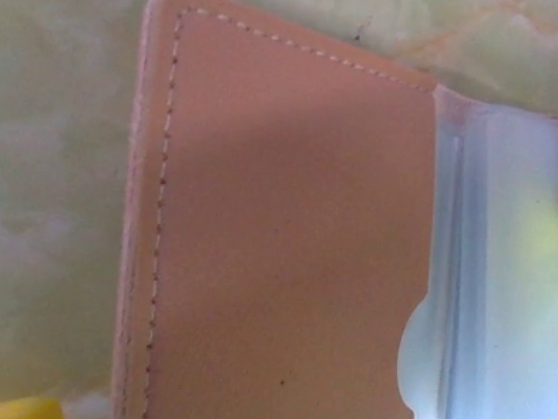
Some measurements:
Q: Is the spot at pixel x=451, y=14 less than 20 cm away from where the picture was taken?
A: yes
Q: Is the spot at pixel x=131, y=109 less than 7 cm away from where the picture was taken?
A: no
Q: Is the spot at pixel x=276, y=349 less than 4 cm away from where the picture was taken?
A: no
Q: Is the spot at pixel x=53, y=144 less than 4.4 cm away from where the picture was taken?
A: no
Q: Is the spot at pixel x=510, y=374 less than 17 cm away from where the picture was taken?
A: yes
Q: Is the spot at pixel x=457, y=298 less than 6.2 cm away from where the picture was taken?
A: no
